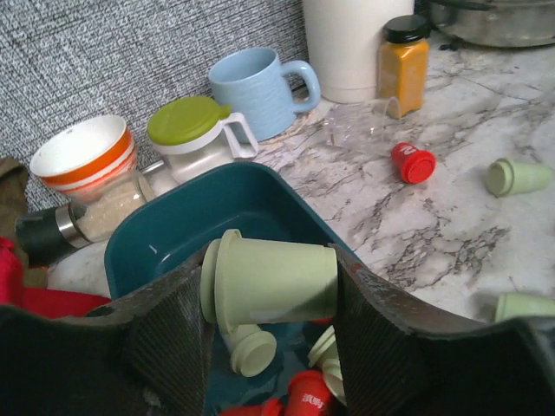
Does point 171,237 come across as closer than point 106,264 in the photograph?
No

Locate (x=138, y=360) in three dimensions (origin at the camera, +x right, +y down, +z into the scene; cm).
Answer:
(-2.8, 3.1, 6.9)

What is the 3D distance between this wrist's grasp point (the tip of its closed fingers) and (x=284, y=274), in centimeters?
3.0

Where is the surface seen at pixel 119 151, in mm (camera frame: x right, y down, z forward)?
(-177, -65, 378)

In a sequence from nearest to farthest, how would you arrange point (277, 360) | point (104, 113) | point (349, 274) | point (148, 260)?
point (349, 274)
point (277, 360)
point (148, 260)
point (104, 113)

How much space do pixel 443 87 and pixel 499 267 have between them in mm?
281

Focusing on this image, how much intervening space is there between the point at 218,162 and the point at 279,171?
2.89 inches

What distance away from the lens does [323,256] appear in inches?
5.06

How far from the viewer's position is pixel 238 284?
119 mm

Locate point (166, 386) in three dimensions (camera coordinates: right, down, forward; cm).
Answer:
(-2.8, 4.4, 8.4)

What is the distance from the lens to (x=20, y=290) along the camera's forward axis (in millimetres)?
276

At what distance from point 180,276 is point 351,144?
32.5 cm

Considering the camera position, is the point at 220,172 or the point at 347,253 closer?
the point at 347,253

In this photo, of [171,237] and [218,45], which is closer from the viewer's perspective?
[171,237]

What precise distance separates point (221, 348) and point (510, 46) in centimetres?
53.1

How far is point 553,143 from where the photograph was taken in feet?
1.149

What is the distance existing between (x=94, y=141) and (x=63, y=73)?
0.085 m

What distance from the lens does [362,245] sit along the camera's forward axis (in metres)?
0.314

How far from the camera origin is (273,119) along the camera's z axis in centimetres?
41.9

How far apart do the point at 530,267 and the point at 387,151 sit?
6.99 inches

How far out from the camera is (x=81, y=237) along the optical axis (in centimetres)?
35.2

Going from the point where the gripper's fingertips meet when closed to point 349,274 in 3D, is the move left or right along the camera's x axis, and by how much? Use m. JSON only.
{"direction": "right", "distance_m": 0.029}

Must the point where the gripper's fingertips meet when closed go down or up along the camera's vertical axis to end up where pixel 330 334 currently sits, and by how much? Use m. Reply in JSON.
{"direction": "down", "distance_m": 0.067}

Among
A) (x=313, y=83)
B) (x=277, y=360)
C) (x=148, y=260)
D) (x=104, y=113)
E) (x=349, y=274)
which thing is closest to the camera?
(x=349, y=274)

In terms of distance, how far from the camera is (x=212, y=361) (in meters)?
0.265

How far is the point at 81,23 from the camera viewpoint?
0.381 meters

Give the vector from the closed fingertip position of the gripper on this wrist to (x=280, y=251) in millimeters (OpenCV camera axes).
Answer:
(7, -2, -22)
